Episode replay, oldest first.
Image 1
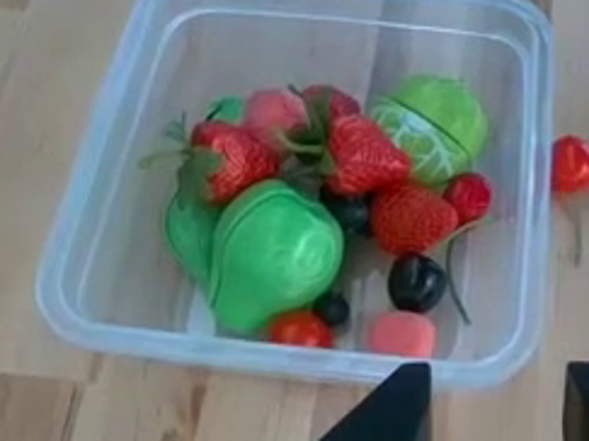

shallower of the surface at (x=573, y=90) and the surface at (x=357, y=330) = surface at (x=357, y=330)
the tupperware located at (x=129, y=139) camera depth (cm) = 35.2
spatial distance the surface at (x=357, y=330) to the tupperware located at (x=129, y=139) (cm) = 12.6
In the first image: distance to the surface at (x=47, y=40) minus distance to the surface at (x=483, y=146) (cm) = 8.0
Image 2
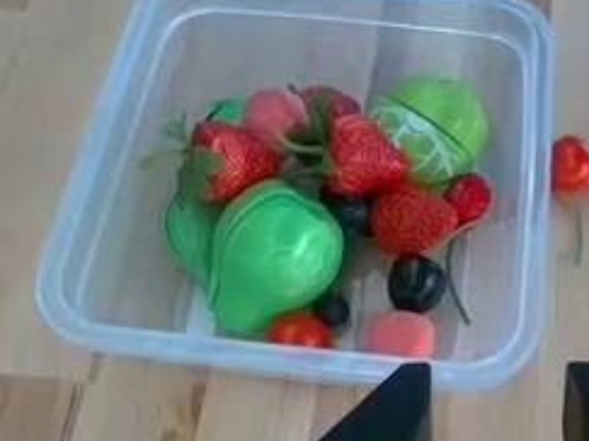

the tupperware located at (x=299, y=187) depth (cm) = 33.7
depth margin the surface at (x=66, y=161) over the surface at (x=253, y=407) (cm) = 7.3
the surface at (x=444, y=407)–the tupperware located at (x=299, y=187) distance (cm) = 11.0
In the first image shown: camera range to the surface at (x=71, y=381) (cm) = 33.8
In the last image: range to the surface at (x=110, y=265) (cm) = 34.6
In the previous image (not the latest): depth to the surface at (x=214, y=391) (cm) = 32.8
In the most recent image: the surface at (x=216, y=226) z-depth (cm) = 33.3
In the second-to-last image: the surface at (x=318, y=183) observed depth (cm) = 33.9
